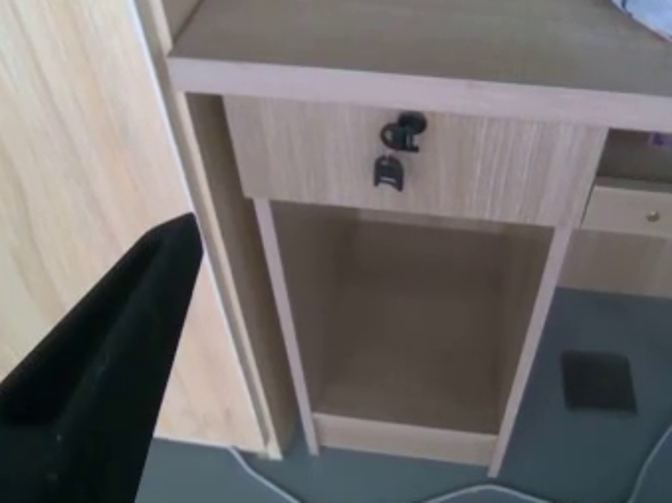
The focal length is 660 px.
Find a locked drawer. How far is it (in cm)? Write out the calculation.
Location: (326, 155)
Opposite edges: (234, 145), (592, 178)
Apparent size = √((592 - 234)² + (178 - 145)²) = 360 px
Physical size ≈ 28.4 cm
Distance = focal length · physical size / apparent size = 660 · 28.4 / 360 = 52.1 cm
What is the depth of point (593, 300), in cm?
115.7
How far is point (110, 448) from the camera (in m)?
0.09
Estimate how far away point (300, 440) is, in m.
0.99
